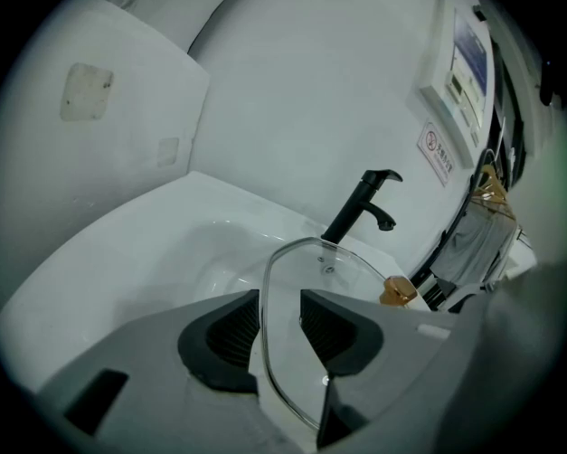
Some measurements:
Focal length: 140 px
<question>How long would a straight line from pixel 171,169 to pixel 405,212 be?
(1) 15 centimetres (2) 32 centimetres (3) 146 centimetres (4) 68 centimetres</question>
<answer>4</answer>
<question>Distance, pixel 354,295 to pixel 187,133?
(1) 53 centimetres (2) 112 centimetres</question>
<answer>1</answer>
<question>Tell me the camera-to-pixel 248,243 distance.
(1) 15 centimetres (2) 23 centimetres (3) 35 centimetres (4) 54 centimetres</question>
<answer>2</answer>
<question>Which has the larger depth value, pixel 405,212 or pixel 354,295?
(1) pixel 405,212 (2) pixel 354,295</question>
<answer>1</answer>
